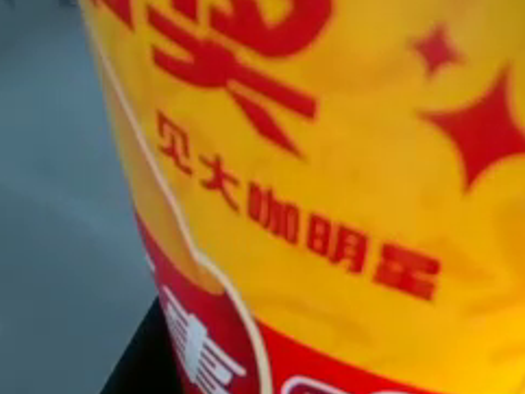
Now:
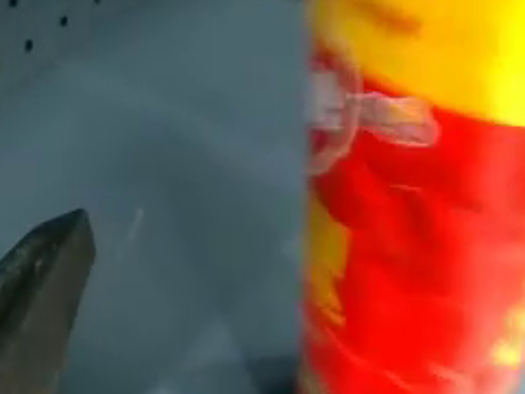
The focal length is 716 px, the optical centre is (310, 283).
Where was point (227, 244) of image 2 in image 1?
[103, 348]
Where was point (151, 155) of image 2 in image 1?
[10, 241]
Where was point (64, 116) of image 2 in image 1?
out of view
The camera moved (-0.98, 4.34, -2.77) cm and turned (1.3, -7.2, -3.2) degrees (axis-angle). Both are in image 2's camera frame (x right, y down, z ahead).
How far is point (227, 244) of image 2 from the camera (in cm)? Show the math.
Same point in image 1: (103, 348)
Lens distortion: small
Without the rotation = (103, 348) rotated by (-1.3, 7.2, 3.2) degrees = (194, 353)
Shift in y = 353 − 244 = 109 px
Pixels from centre = 353 − 283 = 70 px
Depth = (focal length × move down − pixels from centre × move ahead) / shift = (716 × 4.34 − 70 × (-2.77)) / 109 = (3107.44 − (-193.9)) / 109 = 3301.34 / 109 = 30.3 cm
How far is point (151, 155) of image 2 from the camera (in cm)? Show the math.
Same point in image 1: (10, 241)
Lens distortion: small
Without the rotation = (10, 241) rotated by (-1.3, 7.2, 3.2) degrees = (113, 245)
Shift in y = 245 − 155 = 90 px
Pixels from centre = 245 − 283 = -38 px
Depth = (focal length × move down − pixels from centre × move ahead) / shift = (716 × 4.34 − (-38) × (-2.77)) / 90 = (3107.44 − 105.26) / 90 = 3002.18 / 90 = 33.4 cm
